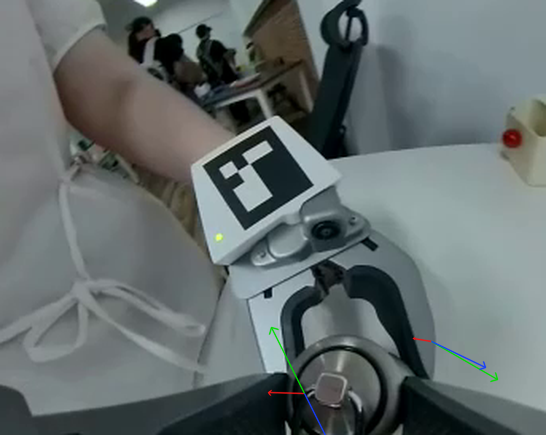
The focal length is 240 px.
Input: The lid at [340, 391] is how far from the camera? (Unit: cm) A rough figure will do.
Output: 8 cm
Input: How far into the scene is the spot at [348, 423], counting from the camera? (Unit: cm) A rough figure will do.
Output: 7 cm
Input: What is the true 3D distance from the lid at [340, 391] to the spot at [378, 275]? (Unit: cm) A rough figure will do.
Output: 9 cm
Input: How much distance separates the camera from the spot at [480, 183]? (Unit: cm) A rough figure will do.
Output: 29 cm
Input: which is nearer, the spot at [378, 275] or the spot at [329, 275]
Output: the spot at [378, 275]
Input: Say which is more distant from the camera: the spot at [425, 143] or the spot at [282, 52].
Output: the spot at [282, 52]
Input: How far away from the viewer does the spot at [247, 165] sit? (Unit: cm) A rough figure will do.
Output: 16 cm
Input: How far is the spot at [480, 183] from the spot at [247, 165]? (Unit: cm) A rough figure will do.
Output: 36 cm
